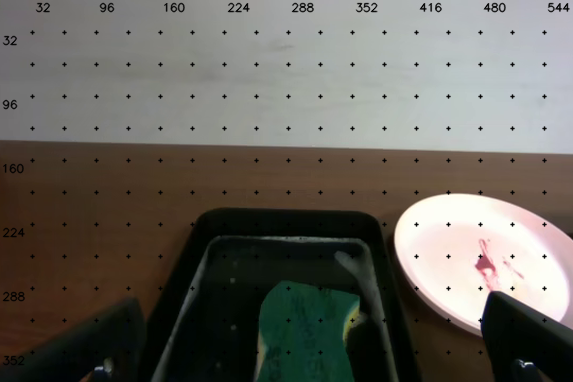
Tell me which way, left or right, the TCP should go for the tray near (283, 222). Left
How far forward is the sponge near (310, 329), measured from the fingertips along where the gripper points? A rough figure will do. 0.12 meters
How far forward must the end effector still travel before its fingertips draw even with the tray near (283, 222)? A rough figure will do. 0.26 meters
